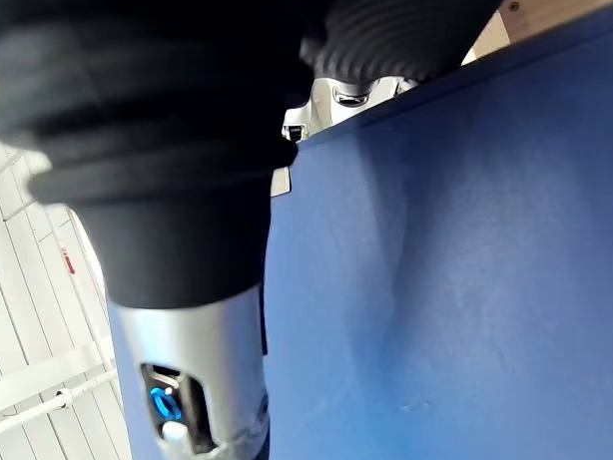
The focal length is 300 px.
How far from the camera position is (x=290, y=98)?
76 millimetres

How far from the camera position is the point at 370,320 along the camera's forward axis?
20.5cm

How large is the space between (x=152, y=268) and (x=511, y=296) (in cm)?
13.3

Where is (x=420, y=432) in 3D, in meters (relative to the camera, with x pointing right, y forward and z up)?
(0.078, 0.201, -0.138)

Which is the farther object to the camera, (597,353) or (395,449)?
(395,449)

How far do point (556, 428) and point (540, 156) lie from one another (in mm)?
142

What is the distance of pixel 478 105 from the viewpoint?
0.378 ft

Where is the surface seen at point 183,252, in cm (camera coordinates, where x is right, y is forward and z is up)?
(-3.7, 9.0, -0.7)

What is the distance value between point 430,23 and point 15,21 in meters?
0.106

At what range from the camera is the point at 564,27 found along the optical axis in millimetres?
100

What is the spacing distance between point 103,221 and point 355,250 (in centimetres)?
15.2

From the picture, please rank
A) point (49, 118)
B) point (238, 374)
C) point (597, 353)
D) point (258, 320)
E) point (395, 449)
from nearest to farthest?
point (49, 118) → point (238, 374) → point (258, 320) → point (597, 353) → point (395, 449)

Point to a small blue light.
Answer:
(163, 400)

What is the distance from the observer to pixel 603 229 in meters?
0.103

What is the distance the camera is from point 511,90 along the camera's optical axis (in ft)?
0.362

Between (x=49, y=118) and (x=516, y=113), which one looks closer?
(x=49, y=118)

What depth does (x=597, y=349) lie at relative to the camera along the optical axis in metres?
0.146

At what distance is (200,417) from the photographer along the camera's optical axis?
8.4 cm
